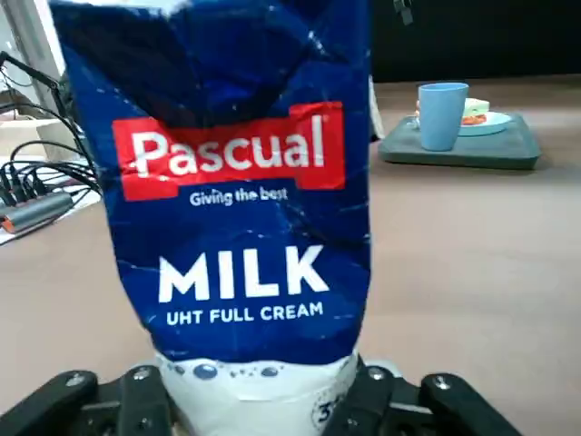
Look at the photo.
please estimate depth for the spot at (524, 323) 256mm
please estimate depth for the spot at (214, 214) 75mm
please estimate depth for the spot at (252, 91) 68mm
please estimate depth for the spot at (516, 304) 273mm
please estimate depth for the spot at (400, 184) 517mm
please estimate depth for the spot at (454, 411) 87mm
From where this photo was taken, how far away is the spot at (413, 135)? 708mm
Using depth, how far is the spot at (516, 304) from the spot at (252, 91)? 289mm
